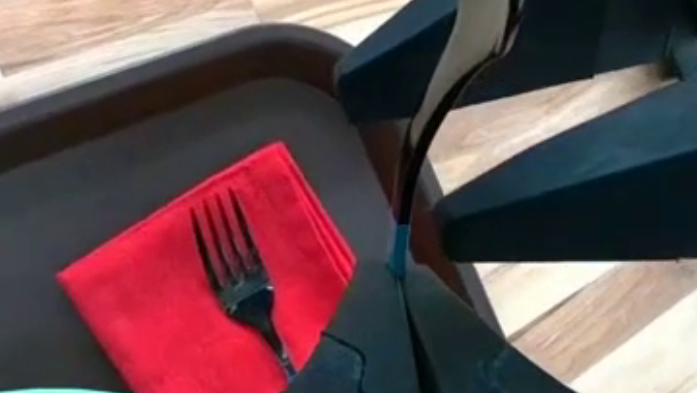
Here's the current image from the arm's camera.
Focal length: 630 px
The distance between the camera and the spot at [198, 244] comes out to 280 mm.
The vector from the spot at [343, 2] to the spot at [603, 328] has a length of 241 mm.
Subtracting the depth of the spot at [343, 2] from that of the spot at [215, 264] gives -45 mm.
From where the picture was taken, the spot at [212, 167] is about 293 mm away.
